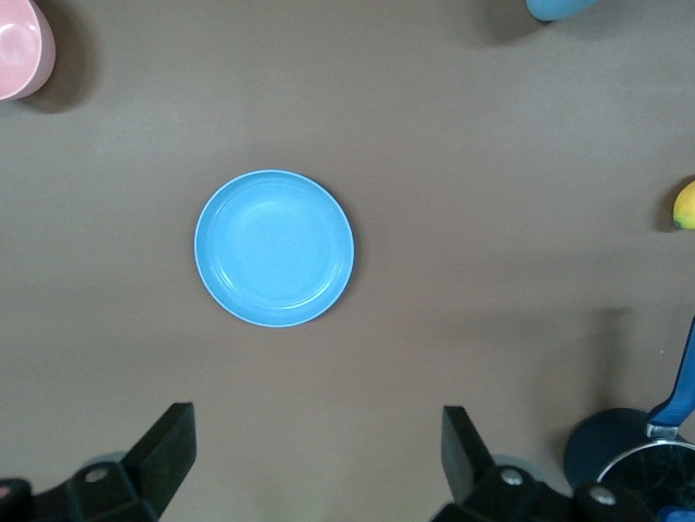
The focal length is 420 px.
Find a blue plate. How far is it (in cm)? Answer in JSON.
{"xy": [274, 236], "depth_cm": 53.9}
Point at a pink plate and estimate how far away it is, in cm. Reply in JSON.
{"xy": [27, 48], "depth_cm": 49.6}
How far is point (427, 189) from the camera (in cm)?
52.8
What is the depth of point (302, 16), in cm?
49.0
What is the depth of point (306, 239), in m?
0.539
